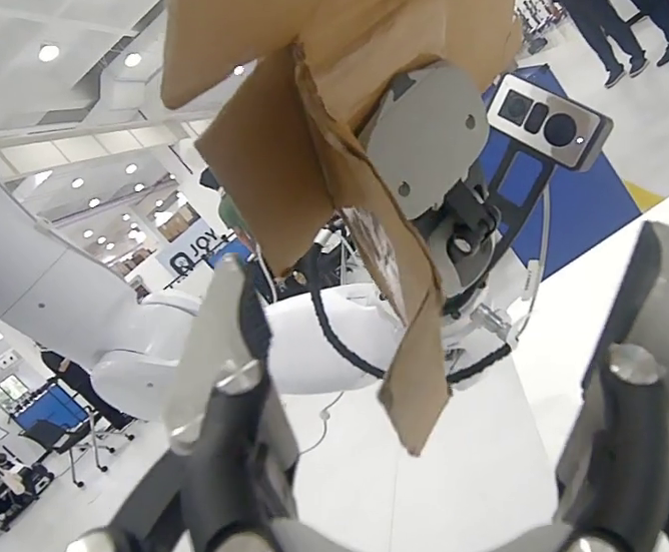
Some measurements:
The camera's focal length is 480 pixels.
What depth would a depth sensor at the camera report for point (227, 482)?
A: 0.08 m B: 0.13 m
A
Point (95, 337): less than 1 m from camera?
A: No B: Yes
B
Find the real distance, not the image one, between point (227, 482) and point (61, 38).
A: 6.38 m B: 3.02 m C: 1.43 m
A
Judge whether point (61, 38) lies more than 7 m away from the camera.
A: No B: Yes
A
